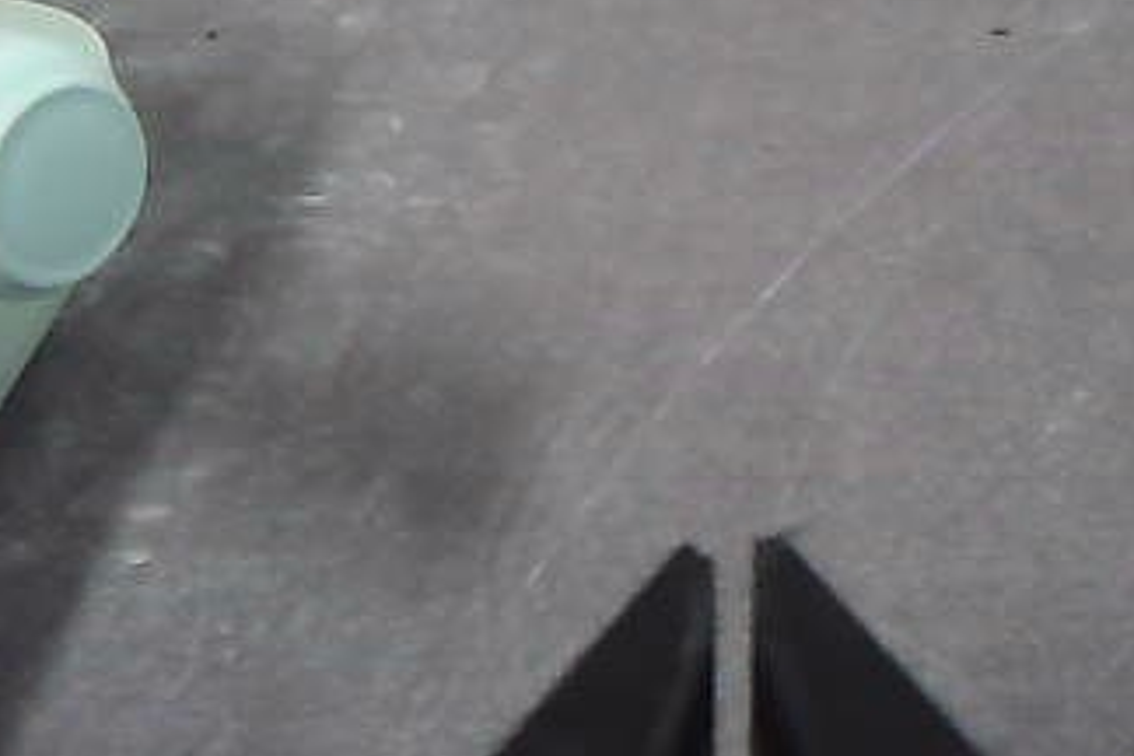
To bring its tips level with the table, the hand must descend 4 inches.
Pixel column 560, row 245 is 0 inches above the table.
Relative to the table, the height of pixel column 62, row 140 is 4 inches.
